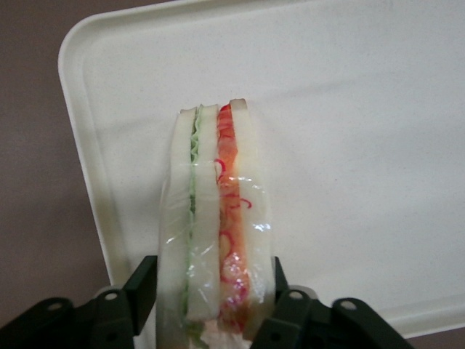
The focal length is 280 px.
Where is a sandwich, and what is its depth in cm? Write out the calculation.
Location: (216, 233)
Opposite edges: (160, 223), (269, 223)
Apparent size = 269 - 160 = 109 px
Real size ~ 5.0 cm
Depth = focal length * real size / apparent size = 280 * 5.0 / 109 = 12.8 cm
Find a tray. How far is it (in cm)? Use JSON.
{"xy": [363, 139], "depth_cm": 20.7}
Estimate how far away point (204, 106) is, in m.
0.20
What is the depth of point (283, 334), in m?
0.09
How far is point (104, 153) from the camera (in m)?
0.20
